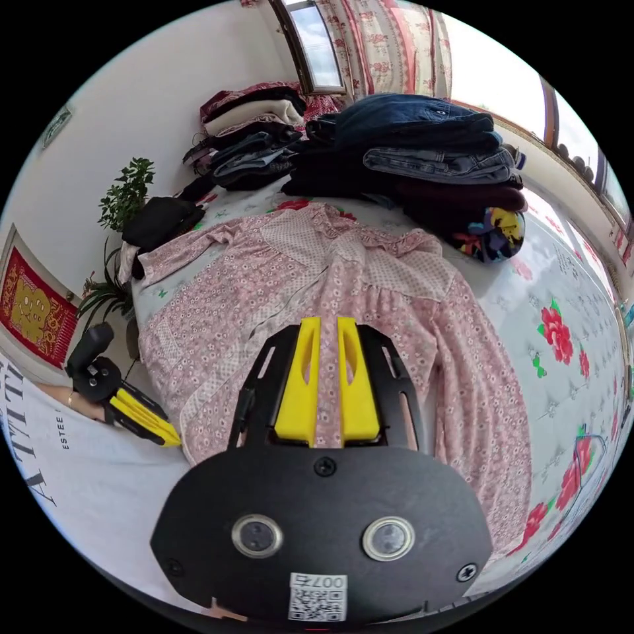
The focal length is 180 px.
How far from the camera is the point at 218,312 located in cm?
32.9

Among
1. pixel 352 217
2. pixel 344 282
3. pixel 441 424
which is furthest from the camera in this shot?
pixel 352 217

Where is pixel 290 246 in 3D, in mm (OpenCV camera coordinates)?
(-56, -158, 360)

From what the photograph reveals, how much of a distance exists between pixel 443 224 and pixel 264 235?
397 mm

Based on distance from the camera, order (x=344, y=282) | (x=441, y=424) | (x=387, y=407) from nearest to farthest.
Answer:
(x=387, y=407) < (x=441, y=424) < (x=344, y=282)

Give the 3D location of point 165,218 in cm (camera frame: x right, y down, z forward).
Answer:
(-54.3, -37.5, 46.2)

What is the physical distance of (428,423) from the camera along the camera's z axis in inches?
7.07

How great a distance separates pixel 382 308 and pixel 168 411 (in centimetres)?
40.8

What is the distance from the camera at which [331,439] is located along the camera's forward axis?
199 mm

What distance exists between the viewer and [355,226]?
1.170ft

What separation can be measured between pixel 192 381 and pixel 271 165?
724 mm

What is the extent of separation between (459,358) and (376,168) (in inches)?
15.95

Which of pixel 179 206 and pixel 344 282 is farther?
pixel 179 206

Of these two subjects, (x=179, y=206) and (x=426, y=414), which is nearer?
(x=426, y=414)

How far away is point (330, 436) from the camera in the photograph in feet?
0.659

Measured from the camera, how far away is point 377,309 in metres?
0.261

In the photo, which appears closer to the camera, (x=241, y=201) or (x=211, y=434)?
(x=211, y=434)

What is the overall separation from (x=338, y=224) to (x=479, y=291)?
31.1 centimetres

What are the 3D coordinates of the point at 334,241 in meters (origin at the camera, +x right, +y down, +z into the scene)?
(0.033, -0.164, 0.347)

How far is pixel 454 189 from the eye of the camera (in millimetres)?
240

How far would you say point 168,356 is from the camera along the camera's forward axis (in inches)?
11.67

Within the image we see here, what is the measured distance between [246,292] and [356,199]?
39.9 centimetres

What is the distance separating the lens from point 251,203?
0.557 m
